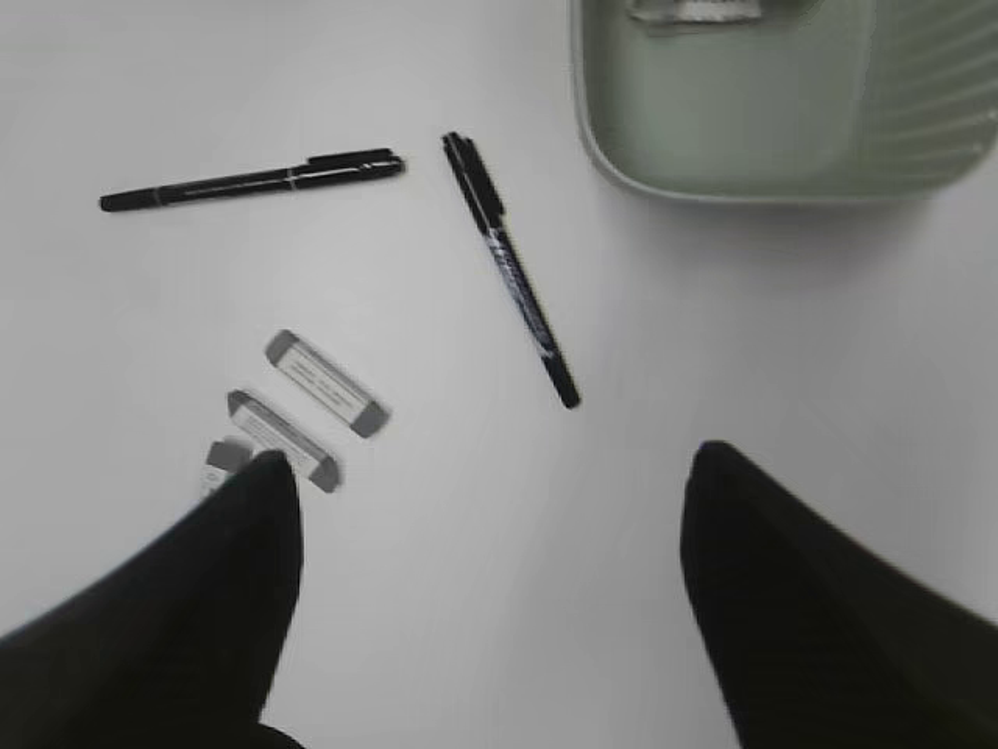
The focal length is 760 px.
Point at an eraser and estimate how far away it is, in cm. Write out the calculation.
Position in the image: (306, 367)
Edge pixels: (273, 339), (380, 427)
Span in pixels = √((380 - 273)² + (427 - 339)²) = 139 px
Physical span ≈ 6.5 cm
Depth = focal length · physical span / span in pixels = 760 · 6.5 / 139 = 35.5 cm
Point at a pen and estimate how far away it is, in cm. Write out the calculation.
Position in the image: (487, 206)
Edge pixels: (453, 133), (575, 407)
Span in pixels = √((575 - 453)² + (407 - 133)²) = 300 px
Physical span ≈ 13.8 cm
Depth = focal length · physical span / span in pixels = 760 · 13.8 / 300 = 35.0 cm
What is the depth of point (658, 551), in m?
0.37
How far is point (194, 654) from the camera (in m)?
0.08
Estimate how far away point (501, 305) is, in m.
0.36
